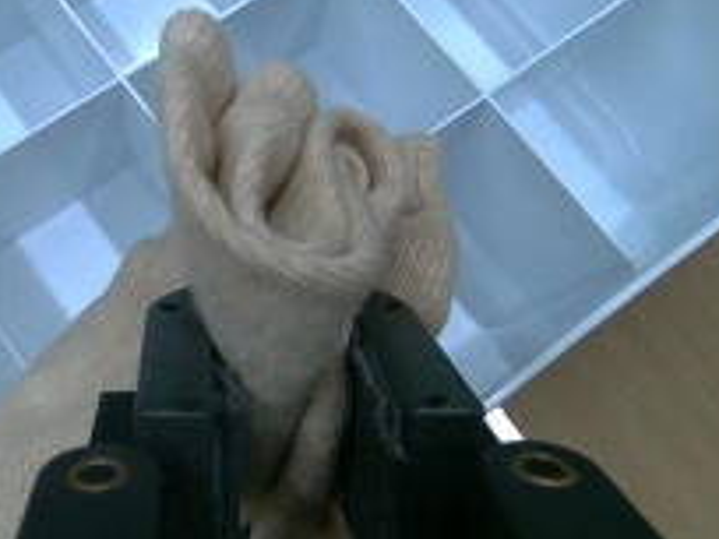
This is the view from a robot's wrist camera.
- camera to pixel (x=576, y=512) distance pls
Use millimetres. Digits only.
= 66
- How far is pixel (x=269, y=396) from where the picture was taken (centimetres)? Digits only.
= 8.4
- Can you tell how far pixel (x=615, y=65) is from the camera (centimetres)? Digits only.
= 28.8
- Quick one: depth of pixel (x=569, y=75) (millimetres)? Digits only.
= 290
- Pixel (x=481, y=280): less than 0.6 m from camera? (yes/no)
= yes
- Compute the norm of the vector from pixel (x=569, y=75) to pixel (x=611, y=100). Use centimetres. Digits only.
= 1.7
